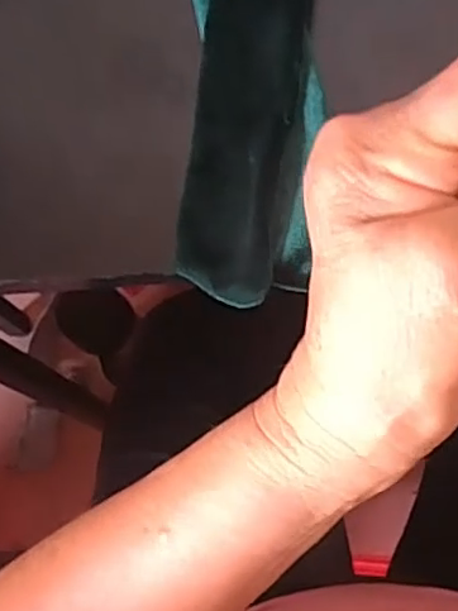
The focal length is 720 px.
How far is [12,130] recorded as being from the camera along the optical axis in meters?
0.725

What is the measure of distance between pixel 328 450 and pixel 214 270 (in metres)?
0.130

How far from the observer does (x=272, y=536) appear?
213 millimetres

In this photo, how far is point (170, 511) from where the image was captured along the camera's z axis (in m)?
0.225

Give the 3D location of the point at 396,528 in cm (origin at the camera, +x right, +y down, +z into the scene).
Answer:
(13.1, 17.4, 53.8)

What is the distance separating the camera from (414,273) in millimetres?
167

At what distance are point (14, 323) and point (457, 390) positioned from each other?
981mm

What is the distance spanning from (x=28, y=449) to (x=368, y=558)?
70.5 centimetres

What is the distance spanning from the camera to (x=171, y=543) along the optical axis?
0.726ft

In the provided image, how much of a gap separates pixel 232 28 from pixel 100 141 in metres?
0.466

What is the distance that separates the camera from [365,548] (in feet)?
1.776

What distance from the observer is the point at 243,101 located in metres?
0.328

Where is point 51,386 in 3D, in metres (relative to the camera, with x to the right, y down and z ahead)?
(-0.206, 0.099, 0.877)

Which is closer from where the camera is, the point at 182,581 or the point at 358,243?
the point at 358,243

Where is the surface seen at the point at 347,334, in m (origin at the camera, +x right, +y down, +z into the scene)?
(0.030, 0.008, 0.183)

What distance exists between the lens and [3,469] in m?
1.093

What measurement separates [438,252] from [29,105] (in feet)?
2.099

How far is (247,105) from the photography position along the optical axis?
0.327 meters

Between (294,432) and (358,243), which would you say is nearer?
(358,243)
